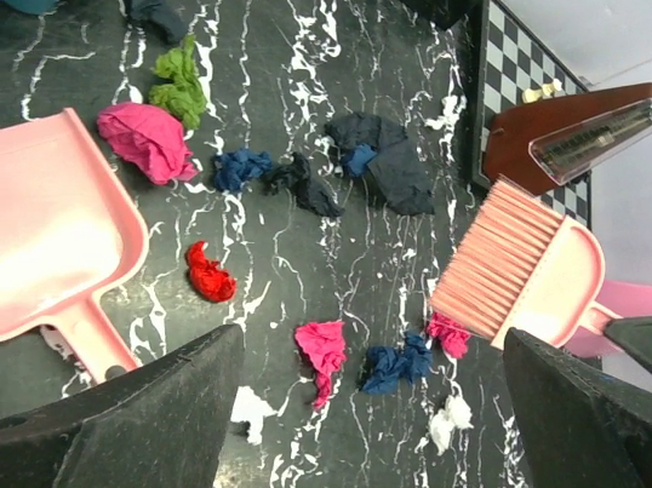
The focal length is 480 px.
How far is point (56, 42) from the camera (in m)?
0.337
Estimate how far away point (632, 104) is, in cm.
51.0
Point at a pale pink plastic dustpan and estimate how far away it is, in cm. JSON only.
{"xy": [74, 241], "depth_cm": 32.8}
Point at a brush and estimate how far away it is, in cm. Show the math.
Position in the image: (526, 270)
Edge pixels: (463, 240), (604, 326)
Span in the image = √((604 − 463)² + (326 − 240)²) = 165 px
True span ≈ 13.1 cm
Distance from the camera = focal length × true span ÷ span in the image = 480 × 13.1 ÷ 165 = 38.1 cm
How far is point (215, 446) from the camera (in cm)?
12.5
